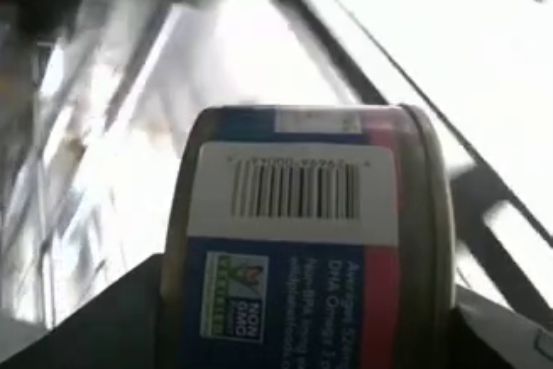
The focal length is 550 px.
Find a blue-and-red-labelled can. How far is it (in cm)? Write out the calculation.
Pixel: (306, 288)
Edge pixels: (161, 294), (452, 294)
Size in the image = 452 − 161 = 291 px
True size ≈ 4.2 cm
Depth = focal length × true size ÷ size in the image = 550 × 4.2 ÷ 291 = 7.9 cm
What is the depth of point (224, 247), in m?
0.080
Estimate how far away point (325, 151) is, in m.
0.087
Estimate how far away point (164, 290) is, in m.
0.084
